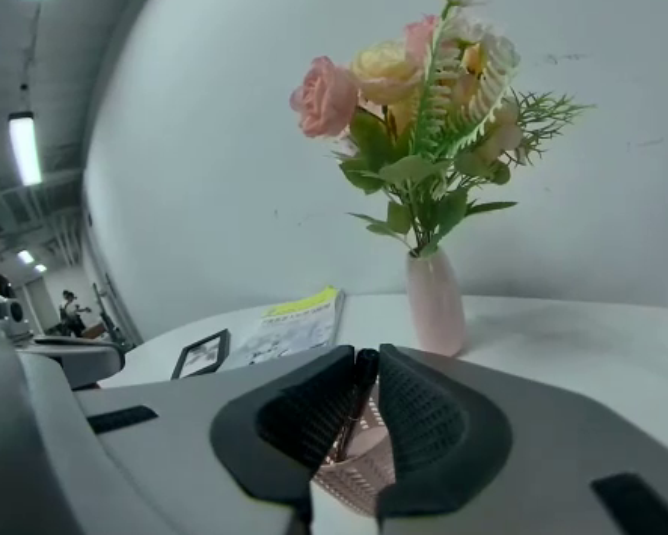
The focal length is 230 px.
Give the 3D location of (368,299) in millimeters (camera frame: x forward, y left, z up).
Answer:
(457, -69, -64)

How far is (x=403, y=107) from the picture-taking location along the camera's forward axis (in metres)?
0.10

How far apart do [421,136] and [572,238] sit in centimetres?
35.6

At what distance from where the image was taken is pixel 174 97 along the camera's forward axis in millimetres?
555

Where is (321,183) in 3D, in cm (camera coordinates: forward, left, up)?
(42.6, 2.6, 16.4)

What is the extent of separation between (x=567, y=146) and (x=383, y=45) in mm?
342

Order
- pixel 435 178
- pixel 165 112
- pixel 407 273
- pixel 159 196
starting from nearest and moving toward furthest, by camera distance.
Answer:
pixel 435 178 < pixel 407 273 < pixel 165 112 < pixel 159 196

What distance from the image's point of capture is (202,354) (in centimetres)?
44.8

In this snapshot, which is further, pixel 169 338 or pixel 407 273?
pixel 169 338

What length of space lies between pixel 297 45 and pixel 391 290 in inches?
20.89

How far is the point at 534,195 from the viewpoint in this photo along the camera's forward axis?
0.26 m

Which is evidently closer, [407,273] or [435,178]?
[435,178]

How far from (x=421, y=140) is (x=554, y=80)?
0.33 metres

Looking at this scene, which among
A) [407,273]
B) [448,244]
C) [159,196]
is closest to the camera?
[407,273]

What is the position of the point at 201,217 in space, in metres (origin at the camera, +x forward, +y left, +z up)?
(0.674, 0.425, 0.146)

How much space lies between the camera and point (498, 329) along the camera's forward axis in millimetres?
247

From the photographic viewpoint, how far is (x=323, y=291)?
0.51m

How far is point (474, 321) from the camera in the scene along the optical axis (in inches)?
11.00

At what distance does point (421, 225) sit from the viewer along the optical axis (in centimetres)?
18.8

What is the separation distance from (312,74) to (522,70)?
35.0 cm

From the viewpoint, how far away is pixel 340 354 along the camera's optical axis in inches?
4.03

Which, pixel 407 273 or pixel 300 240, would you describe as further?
pixel 300 240

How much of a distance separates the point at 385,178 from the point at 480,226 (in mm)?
258
